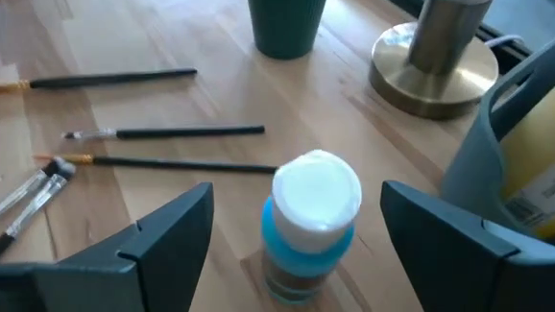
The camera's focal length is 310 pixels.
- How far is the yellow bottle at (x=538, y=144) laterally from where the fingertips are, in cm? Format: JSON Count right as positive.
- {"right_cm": 10.4}
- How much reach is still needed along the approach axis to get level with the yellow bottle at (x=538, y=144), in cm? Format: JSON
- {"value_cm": 2.9}
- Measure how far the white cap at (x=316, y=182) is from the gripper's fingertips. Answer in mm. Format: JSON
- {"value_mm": 18}
